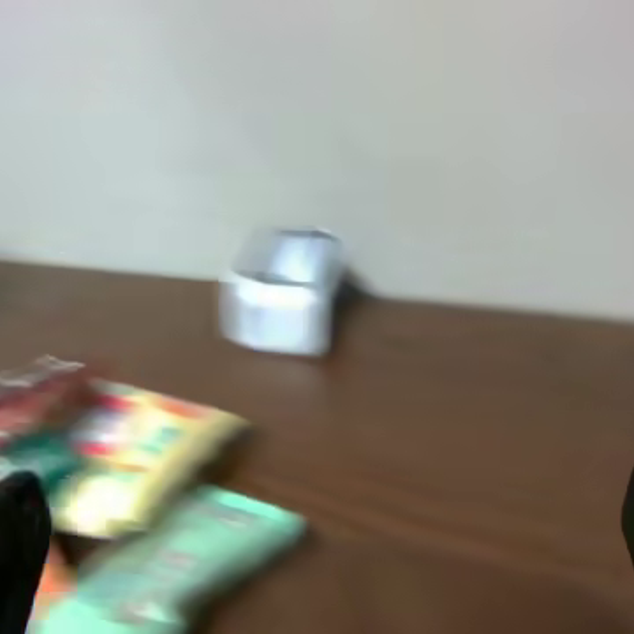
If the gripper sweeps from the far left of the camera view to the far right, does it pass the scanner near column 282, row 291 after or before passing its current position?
Before
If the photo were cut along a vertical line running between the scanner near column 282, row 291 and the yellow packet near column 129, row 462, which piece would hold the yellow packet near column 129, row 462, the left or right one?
Left
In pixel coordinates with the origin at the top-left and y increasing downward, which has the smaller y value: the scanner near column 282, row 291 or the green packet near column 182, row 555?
The scanner
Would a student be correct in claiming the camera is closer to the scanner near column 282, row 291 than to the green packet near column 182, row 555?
No
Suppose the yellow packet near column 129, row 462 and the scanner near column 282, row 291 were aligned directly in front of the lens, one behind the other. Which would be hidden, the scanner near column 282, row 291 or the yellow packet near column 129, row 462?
The scanner
